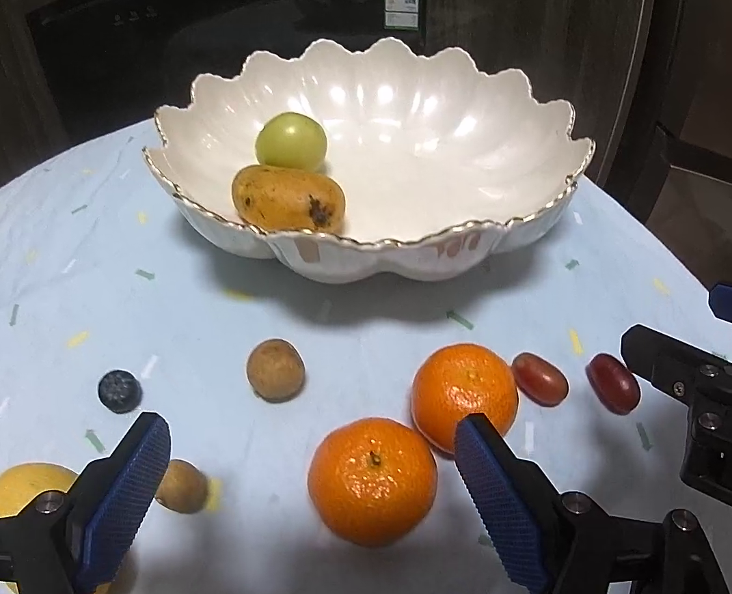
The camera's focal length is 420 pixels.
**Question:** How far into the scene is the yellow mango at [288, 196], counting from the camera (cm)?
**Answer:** 21.6 centimetres

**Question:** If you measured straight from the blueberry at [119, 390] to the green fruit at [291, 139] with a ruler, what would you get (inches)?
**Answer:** 7.1 inches

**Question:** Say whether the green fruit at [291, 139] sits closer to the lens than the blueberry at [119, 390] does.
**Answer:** No

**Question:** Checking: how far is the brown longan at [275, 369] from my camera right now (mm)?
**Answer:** 171 millimetres

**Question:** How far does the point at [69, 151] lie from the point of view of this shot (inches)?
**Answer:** 13.8 inches

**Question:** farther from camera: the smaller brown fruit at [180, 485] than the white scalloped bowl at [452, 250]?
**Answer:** No

